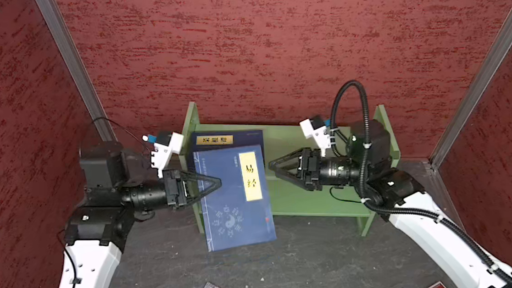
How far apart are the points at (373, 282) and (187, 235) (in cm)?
56.6
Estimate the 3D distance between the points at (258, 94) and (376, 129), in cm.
56.2
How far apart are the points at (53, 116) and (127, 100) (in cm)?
24.3
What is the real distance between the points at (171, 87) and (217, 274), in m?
0.587
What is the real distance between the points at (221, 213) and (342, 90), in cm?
32.1
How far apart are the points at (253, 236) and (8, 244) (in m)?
0.554
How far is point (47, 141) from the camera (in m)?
0.858
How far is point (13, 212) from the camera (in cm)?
74.3
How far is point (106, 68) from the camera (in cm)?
99.2
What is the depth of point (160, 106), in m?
1.091
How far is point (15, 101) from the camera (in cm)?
75.2
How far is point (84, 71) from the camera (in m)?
0.988
